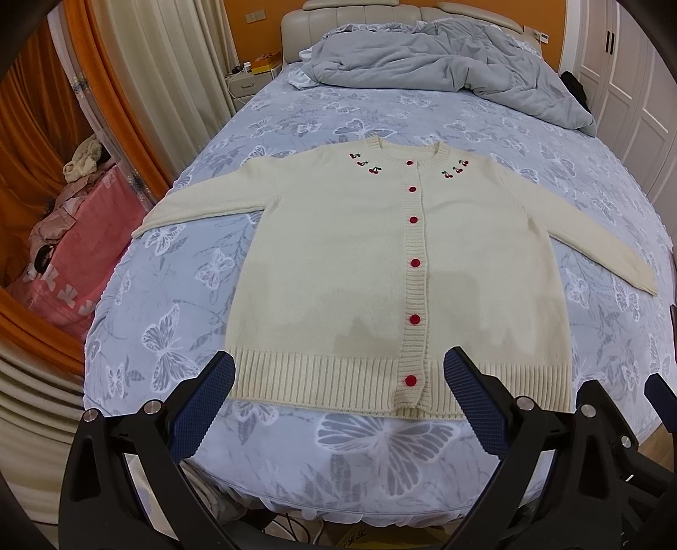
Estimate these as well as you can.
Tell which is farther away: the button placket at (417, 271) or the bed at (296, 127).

bed

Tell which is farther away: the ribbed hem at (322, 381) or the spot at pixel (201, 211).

spot at pixel (201, 211)

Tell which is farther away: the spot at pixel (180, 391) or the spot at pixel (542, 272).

spot at pixel (542, 272)

